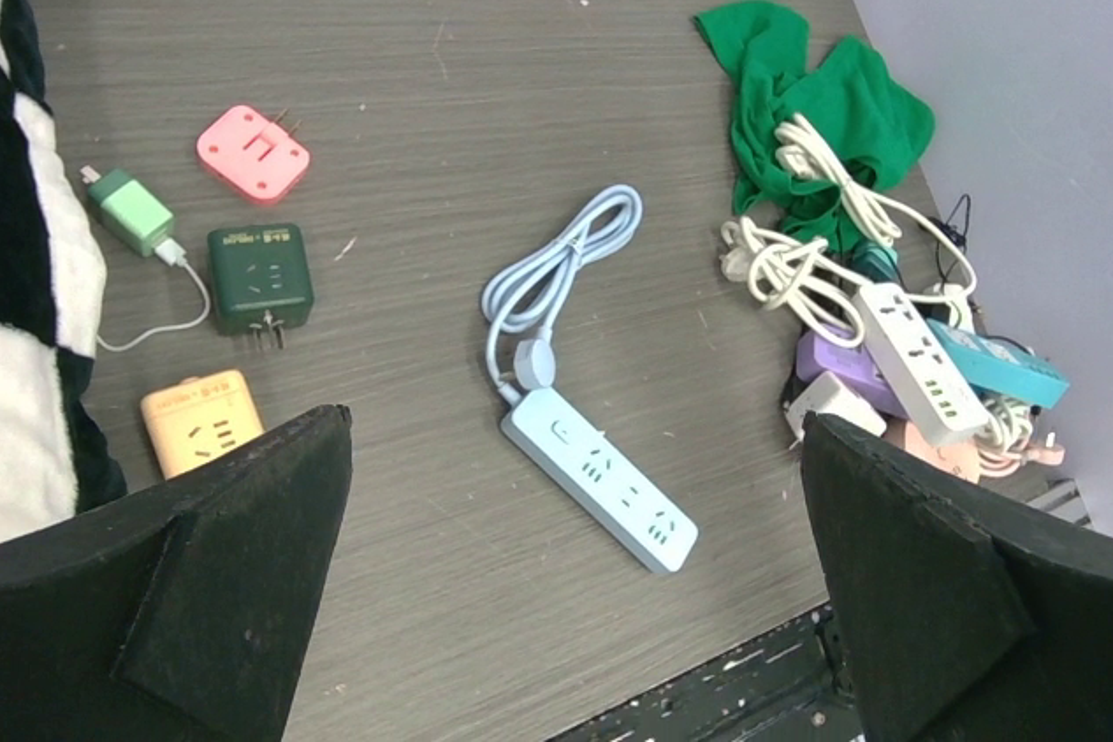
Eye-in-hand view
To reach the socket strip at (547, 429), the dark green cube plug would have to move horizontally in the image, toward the right.
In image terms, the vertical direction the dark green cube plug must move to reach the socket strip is down.
